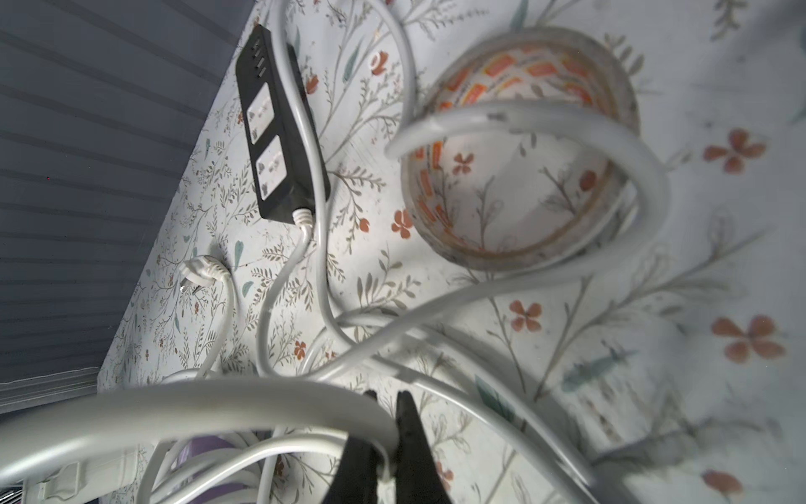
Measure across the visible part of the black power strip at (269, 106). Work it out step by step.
Physical span ≈ 16.2 cm
Edge pixels: (255, 26), (290, 223)
Apparent span = √((290 − 255)² + (223 − 26)²) = 200 px
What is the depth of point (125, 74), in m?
0.341
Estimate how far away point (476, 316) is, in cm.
13.7
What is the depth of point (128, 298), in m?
0.611
